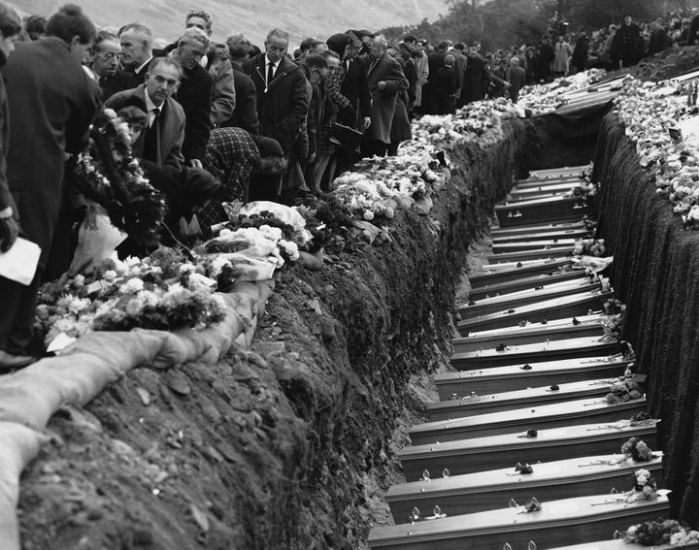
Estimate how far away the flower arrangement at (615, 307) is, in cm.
1682.8
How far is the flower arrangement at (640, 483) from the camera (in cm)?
932.8
